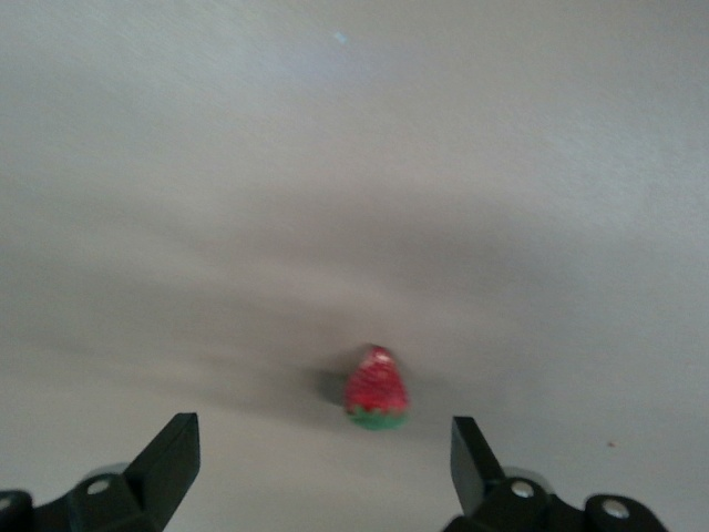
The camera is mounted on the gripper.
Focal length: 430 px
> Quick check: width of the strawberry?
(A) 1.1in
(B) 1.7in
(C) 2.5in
(A)
